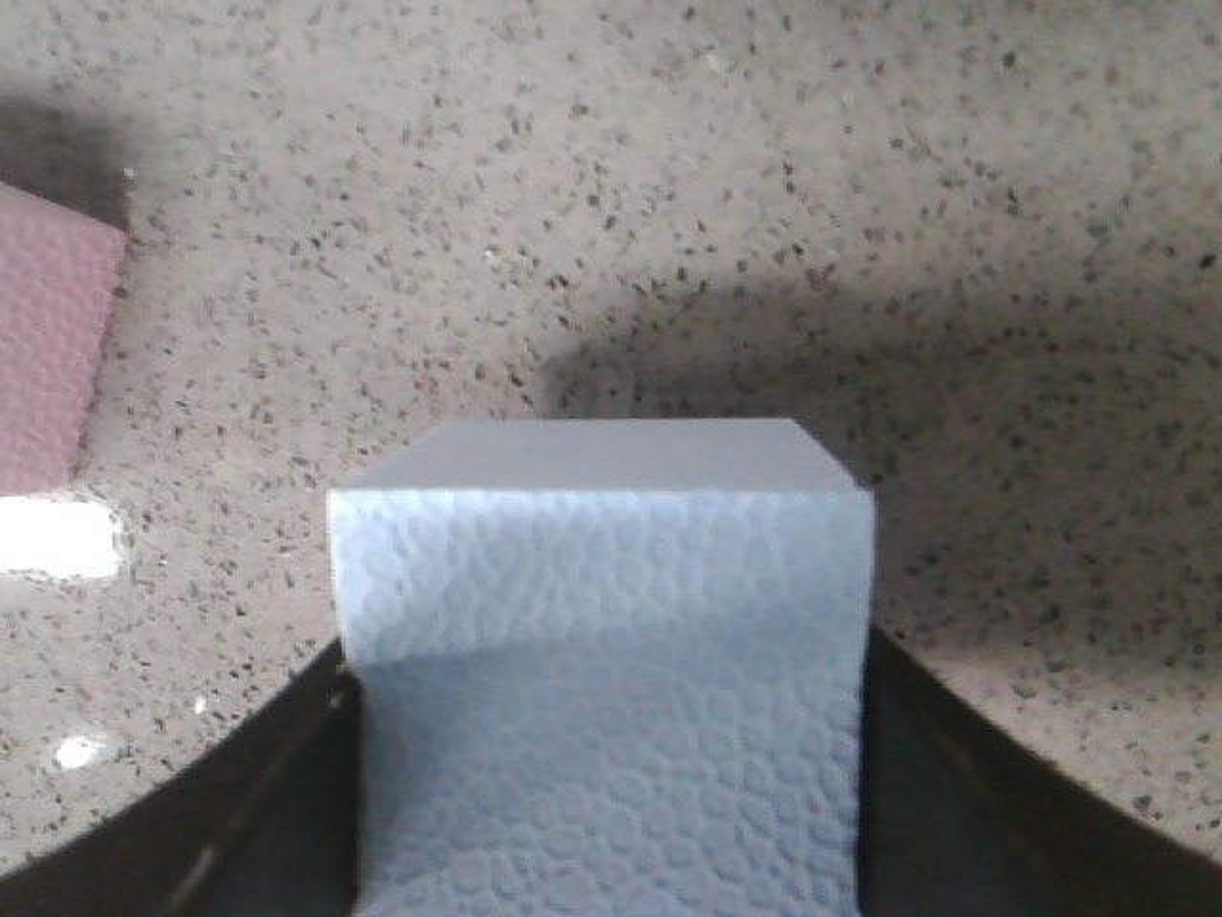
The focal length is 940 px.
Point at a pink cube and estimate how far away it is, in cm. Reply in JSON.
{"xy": [62, 256], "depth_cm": 18.8}
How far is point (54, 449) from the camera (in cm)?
20.4
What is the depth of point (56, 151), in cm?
20.4
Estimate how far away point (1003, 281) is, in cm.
16.3
